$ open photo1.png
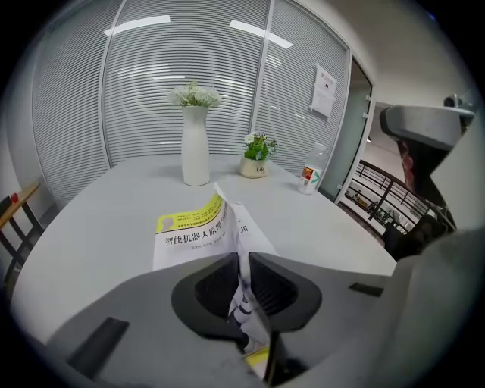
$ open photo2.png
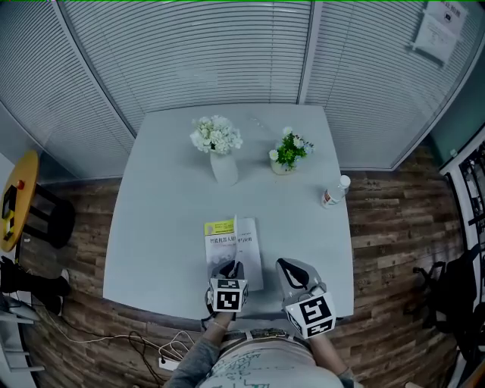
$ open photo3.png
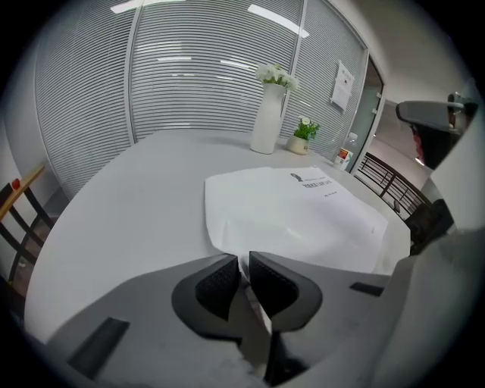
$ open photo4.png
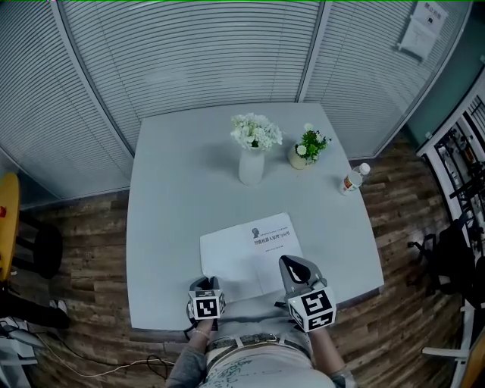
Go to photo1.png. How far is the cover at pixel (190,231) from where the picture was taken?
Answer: Around 19.3 centimetres
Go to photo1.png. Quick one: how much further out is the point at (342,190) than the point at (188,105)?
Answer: Around 159.2 centimetres
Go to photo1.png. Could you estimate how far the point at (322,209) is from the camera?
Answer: Around 33.5 centimetres
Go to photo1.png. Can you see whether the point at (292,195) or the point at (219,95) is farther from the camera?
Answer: The point at (292,195)
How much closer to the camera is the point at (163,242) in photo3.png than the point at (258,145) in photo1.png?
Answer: 30.2 centimetres
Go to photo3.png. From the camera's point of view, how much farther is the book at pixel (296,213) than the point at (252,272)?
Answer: Around 7.1 centimetres
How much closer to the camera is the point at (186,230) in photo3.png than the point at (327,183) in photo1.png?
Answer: 195.5 centimetres
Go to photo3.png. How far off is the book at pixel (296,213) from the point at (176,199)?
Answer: Around 18.5 centimetres
